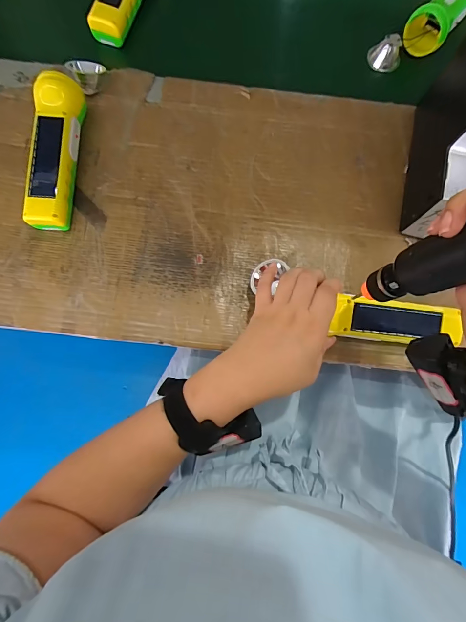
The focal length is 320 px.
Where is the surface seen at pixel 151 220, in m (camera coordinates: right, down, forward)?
(-0.095, -0.106, 0.375)

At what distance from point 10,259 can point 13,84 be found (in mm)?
232

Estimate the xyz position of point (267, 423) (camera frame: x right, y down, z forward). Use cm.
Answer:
(3.9, 12.8, 36.5)

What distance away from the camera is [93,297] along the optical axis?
350mm

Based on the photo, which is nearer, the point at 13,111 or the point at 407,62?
the point at 13,111

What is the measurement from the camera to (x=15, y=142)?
1.281ft

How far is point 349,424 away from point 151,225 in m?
0.340

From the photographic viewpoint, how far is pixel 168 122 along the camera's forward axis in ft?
1.292

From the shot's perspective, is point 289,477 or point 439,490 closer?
point 289,477

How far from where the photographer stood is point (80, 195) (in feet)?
1.233

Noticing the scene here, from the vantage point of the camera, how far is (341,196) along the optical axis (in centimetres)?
38.4

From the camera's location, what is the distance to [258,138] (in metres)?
0.395

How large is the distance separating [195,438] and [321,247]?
24.7 centimetres

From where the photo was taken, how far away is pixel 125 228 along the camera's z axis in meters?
0.371

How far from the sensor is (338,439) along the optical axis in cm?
37.7

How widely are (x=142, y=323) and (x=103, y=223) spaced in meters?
0.127

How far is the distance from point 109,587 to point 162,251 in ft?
0.965

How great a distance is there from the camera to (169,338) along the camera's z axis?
0.346 metres

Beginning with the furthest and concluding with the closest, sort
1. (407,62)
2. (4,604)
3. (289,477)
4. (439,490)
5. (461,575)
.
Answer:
(407,62) → (439,490) → (289,477) → (461,575) → (4,604)

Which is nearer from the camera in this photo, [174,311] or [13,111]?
[174,311]

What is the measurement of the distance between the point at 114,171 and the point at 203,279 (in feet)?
0.563

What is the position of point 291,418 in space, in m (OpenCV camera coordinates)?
(0.068, 0.124, 0.373)

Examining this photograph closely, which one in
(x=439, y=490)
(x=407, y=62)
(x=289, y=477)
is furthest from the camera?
(x=407, y=62)
